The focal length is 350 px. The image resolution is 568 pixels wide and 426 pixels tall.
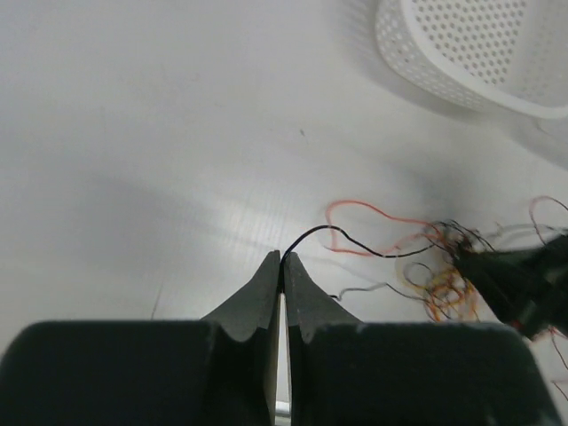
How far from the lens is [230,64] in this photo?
1.089 ft

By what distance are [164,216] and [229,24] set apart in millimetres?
193

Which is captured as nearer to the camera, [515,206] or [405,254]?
[405,254]

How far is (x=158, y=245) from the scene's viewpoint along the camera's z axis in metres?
0.323

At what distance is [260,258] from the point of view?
1.144ft

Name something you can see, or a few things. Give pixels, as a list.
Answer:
- black cable [368, 250]

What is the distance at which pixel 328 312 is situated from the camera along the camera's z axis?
8.2cm

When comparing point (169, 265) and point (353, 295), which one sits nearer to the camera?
point (169, 265)

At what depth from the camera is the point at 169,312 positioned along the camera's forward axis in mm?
329

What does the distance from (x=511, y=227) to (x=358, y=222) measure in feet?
0.688

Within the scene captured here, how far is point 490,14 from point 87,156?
460 mm

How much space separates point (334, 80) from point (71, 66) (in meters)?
0.244

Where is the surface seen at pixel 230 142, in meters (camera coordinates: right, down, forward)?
(-0.054, -0.073, 0.335)

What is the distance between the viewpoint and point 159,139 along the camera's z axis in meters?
0.319

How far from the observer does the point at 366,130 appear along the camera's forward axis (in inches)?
14.63

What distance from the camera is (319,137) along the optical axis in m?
0.358

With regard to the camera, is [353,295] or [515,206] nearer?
[353,295]

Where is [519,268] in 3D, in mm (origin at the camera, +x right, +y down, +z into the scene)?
(203, 43, 300)
